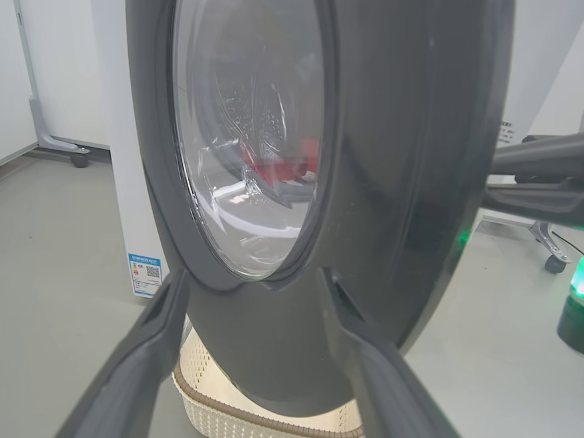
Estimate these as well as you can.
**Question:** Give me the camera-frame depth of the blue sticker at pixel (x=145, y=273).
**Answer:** Depth: 58.7 cm.

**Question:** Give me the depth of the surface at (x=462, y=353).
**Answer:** Depth: 76.0 cm.

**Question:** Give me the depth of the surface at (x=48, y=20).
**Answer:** Depth: 79.2 cm.

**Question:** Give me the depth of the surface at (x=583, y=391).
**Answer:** Depth: 78.1 cm.

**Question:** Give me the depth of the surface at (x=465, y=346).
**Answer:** Depth: 78.3 cm.

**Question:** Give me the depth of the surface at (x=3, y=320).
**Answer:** Depth: 47.4 cm.

